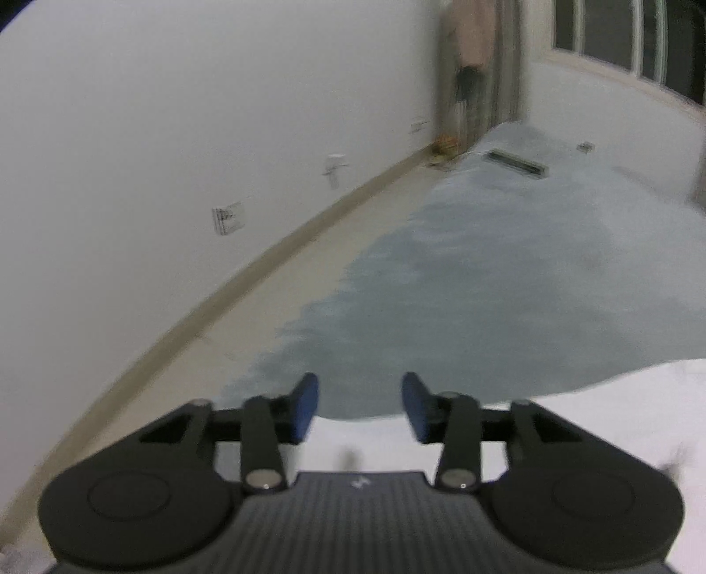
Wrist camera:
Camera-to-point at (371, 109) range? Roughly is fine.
1.36 m, roughly.
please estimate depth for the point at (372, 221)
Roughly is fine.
Roughly 1.45 m.
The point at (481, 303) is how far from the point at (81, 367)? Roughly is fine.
It's about 0.93 m.
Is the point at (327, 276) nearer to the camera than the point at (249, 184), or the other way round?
It's the point at (249, 184).
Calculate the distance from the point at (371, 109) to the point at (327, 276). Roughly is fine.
Best guess: 0.85 m.
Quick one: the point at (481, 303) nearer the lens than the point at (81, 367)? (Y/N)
Y
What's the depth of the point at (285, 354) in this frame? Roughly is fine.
About 0.30 m.
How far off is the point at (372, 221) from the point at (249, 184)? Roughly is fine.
It's about 0.64 m.
